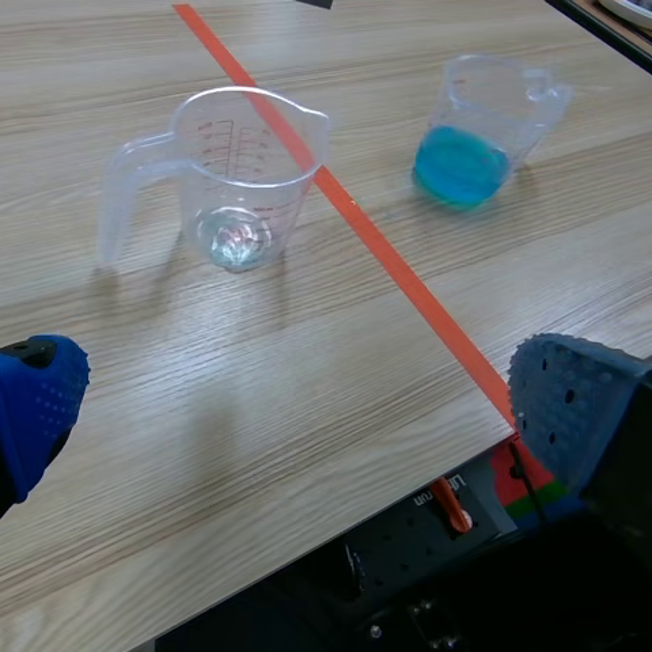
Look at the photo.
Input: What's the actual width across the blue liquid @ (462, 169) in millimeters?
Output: 72
